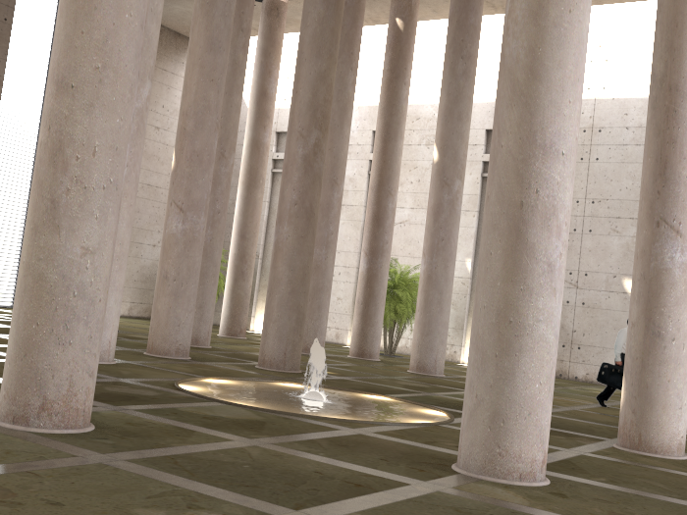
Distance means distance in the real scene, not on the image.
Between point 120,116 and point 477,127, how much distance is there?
69.1 ft

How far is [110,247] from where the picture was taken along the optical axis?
25.4 feet

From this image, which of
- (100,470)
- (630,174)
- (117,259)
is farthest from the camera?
(630,174)

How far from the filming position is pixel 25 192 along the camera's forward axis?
26.9 metres

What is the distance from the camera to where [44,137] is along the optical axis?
7556mm

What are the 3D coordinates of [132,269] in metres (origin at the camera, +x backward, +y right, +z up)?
(-30.51, -7.46, -0.41)

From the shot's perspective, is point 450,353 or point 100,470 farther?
point 450,353

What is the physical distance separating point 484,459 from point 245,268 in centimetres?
1848

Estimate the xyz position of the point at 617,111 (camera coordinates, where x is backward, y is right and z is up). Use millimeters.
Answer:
(-25278, 7928, 4235)

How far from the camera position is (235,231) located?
84.9 ft

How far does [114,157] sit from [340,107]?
15.2 meters

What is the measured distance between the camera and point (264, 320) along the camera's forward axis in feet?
53.9

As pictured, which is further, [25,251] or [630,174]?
[630,174]

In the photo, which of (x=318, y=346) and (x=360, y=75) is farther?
(x=360, y=75)

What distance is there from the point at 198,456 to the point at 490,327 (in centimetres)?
281

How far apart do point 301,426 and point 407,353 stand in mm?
18677

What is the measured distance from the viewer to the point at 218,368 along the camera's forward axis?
49.9 feet

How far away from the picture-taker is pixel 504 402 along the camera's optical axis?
25.5 ft

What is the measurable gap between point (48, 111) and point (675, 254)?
7.61 metres

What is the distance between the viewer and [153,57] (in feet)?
45.9

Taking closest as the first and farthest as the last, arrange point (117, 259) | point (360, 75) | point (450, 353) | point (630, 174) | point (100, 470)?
point (100, 470)
point (117, 259)
point (630, 174)
point (450, 353)
point (360, 75)

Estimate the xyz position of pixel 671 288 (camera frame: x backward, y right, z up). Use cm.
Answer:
(-1089, 405, -38)

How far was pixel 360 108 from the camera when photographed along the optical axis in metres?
30.0
